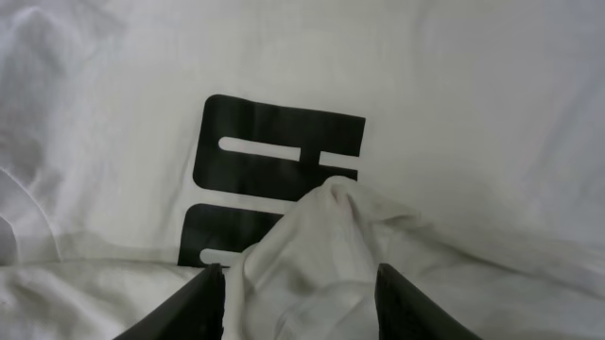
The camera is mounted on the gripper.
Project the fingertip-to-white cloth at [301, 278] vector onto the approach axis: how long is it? Roughly 0.039 meters.
